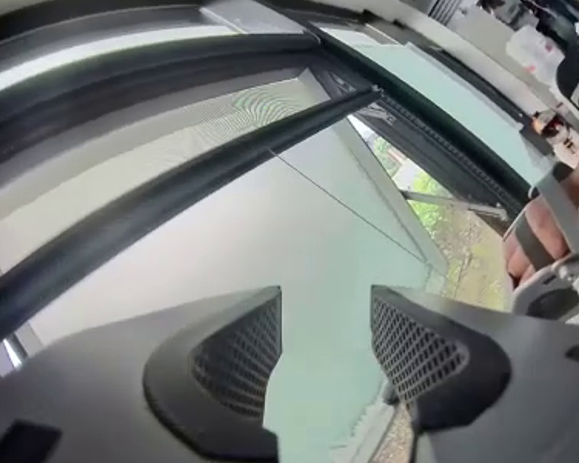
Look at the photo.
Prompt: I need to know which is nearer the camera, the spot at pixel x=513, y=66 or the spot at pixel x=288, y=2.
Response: spot at pixel x=288, y=2

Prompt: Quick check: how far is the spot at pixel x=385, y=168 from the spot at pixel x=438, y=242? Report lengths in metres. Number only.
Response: 0.293

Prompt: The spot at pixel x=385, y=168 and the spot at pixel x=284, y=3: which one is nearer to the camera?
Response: spot at pixel x=385, y=168

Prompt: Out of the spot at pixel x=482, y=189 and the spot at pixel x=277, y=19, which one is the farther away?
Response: spot at pixel x=277, y=19

